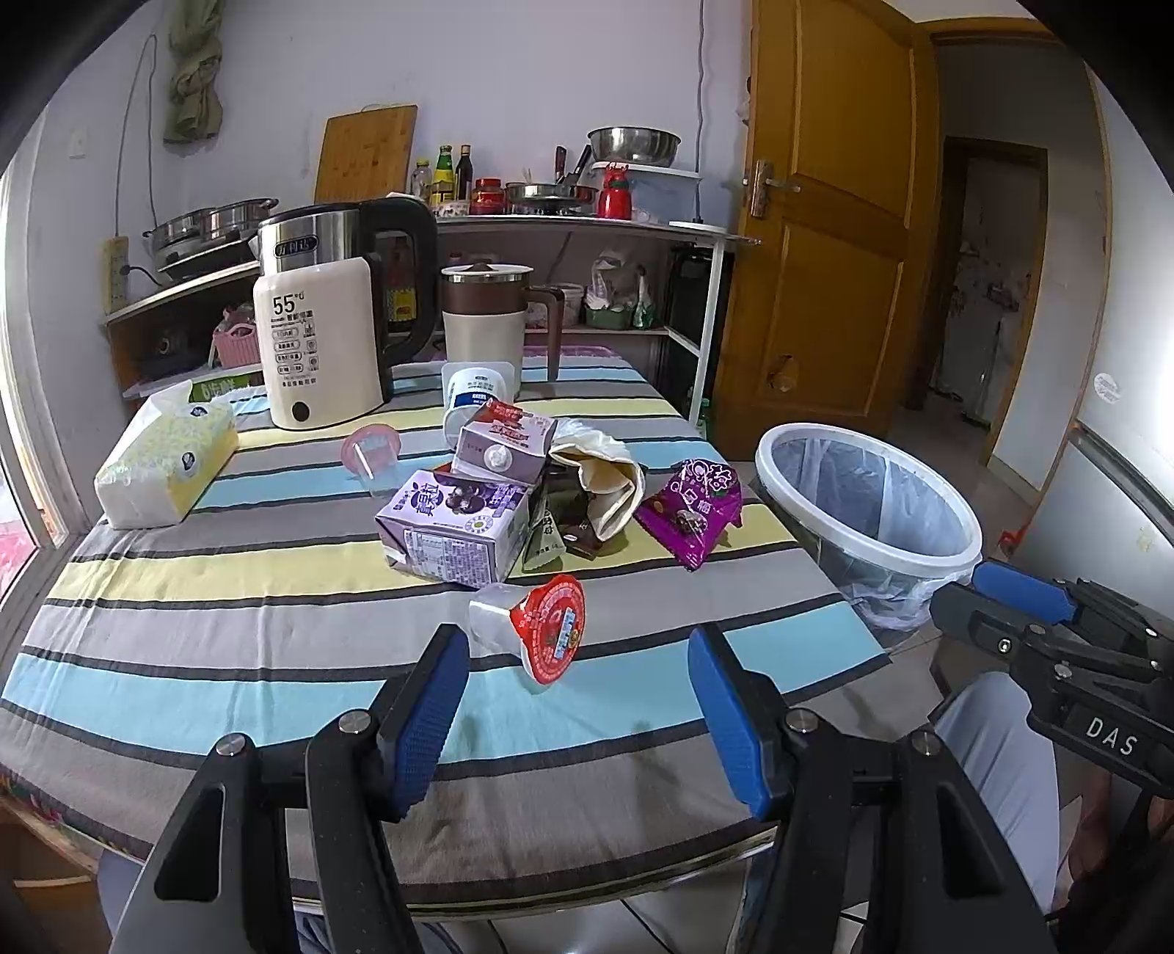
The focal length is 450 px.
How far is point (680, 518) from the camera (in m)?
0.264
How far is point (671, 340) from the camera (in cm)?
135.8
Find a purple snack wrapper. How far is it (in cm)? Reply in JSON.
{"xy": [698, 501], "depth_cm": 26.4}
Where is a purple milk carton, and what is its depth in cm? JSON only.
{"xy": [454, 528], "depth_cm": 21.7}
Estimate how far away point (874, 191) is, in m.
0.929
